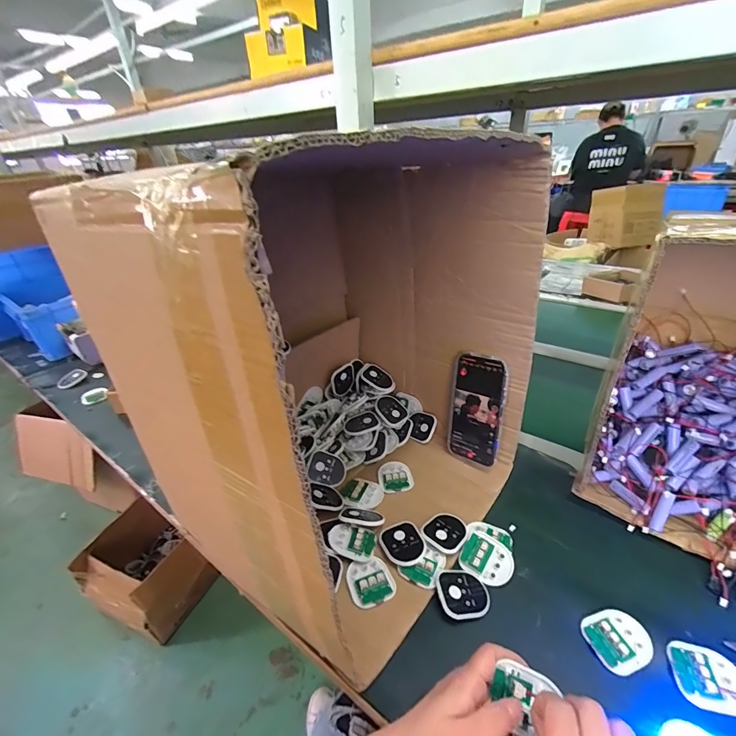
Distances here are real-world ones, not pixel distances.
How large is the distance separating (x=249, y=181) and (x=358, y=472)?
1.630ft

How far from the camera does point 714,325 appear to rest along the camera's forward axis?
549mm

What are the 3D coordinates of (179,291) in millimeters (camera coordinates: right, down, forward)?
(-94, -38, 186)

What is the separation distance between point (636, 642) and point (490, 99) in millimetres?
1180

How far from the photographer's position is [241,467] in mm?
239

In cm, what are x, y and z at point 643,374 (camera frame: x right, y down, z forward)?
(39.8, 0.9, 53.7)

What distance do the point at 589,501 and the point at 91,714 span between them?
1350mm

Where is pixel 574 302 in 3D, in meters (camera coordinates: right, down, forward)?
(0.652, -0.206, 1.174)

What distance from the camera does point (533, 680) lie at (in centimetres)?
30.0

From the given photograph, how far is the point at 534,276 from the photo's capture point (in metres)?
0.433

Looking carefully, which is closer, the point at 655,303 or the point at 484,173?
the point at 484,173

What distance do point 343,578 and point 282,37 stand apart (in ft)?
2.899

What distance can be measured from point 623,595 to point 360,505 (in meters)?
0.314

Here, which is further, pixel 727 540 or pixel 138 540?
pixel 138 540

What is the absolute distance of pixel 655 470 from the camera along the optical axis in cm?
46.9

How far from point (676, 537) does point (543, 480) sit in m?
0.154

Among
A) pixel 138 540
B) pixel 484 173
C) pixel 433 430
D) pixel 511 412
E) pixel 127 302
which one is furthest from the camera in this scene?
pixel 138 540

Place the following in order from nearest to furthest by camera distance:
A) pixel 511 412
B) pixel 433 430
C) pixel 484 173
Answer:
pixel 484 173
pixel 511 412
pixel 433 430

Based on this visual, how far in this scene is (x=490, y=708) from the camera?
283 millimetres

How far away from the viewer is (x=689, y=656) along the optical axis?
348 millimetres

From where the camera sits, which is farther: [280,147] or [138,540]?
[138,540]

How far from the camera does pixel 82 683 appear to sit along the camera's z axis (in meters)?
1.042

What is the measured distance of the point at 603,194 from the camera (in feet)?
6.693
